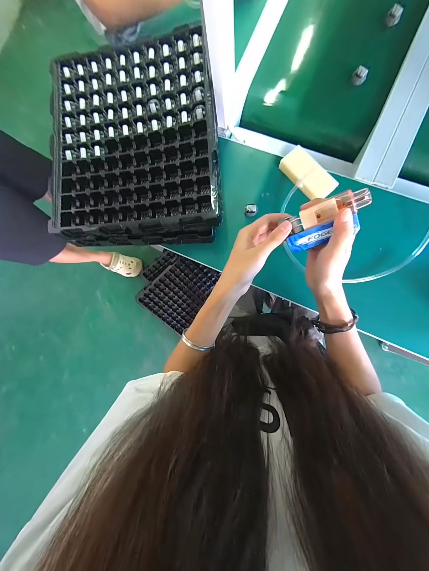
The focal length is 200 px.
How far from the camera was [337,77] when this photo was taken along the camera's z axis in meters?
0.458

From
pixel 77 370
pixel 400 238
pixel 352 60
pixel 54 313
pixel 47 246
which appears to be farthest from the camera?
pixel 54 313

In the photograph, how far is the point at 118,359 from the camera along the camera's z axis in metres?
1.299

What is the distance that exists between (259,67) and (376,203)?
0.438 metres

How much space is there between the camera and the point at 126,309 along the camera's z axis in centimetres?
129.3

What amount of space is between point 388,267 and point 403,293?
0.079 metres

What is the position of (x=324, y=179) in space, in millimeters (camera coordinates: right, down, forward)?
(227, -218, 411)

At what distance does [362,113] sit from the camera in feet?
1.495

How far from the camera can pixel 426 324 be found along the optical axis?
0.415 m

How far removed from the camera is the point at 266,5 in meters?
0.462

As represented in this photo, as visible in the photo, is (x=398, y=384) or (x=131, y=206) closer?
(x=131, y=206)

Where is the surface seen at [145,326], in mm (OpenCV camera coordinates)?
(-460, 277, 1335)

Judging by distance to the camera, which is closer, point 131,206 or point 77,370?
point 131,206

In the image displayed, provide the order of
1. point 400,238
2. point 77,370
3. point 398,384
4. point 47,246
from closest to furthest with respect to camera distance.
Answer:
point 400,238
point 47,246
point 398,384
point 77,370

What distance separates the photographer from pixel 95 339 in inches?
48.60

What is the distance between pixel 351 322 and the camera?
29.1cm

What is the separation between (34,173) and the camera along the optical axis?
0.733m

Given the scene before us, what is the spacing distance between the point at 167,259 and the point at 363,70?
87.3cm

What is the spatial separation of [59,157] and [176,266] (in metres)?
0.636

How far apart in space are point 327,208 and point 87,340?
4.583 ft

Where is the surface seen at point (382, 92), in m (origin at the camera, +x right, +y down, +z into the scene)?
(0.374, -0.431, 0.444)

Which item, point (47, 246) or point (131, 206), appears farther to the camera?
point (47, 246)

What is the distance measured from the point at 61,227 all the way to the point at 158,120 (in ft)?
0.990
